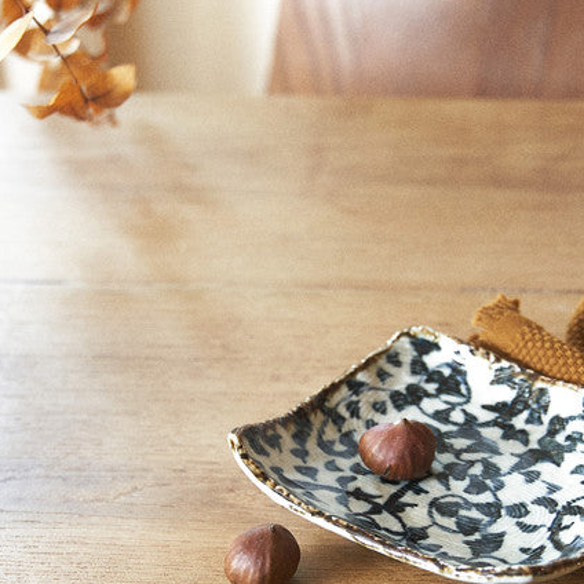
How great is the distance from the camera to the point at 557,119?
50.5 inches

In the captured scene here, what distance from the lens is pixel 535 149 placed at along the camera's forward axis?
3.98ft

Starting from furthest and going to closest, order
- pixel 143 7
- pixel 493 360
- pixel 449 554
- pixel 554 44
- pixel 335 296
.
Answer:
pixel 143 7 > pixel 554 44 > pixel 335 296 > pixel 493 360 > pixel 449 554

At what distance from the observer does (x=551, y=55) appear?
4.99ft

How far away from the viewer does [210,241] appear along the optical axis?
1033 millimetres

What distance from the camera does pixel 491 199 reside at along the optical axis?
1.11 m

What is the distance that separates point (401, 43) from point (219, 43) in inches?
31.2

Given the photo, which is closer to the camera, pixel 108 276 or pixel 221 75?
pixel 108 276

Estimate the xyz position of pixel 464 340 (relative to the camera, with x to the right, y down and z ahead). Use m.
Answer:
(0.12, 0.04, 0.80)

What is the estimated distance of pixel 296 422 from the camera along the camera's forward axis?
0.72 meters

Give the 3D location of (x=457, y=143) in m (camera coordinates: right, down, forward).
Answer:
(0.18, -0.16, 1.23)

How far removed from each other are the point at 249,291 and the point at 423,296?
147mm

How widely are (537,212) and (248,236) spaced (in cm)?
28

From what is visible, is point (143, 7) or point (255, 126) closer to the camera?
point (255, 126)

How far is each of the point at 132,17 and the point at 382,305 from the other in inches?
60.1

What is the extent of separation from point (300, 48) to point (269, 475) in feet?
3.44

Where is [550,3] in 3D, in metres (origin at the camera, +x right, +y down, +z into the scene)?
(0.35, -0.39, 1.51)

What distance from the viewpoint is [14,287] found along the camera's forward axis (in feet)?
3.15

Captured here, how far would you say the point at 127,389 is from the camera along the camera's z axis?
0.81 m

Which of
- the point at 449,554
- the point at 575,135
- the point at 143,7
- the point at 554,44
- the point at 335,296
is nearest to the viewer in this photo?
the point at 449,554

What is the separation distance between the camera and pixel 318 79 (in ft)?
5.26

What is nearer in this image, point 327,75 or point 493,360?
point 493,360

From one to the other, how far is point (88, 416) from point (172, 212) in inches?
13.9
